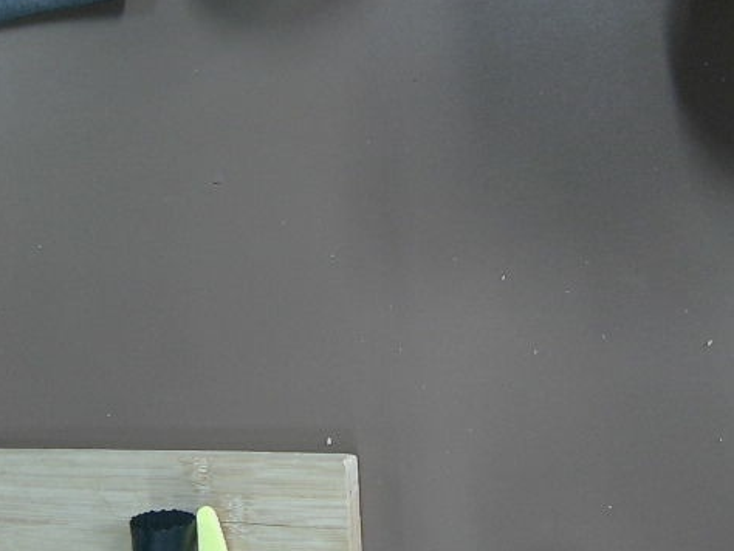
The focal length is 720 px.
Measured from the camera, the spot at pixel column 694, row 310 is 12.6 inches away.
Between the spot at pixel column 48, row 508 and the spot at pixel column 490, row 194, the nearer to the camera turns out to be the spot at pixel column 490, row 194.
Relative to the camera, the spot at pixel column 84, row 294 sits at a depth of 17.3 inches.
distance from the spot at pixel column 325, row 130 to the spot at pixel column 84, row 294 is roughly 7.1 inches
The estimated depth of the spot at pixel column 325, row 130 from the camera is 15.4 inches.
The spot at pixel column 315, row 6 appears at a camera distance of 15.6 inches.
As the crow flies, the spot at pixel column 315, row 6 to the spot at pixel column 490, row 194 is 5.8 inches.
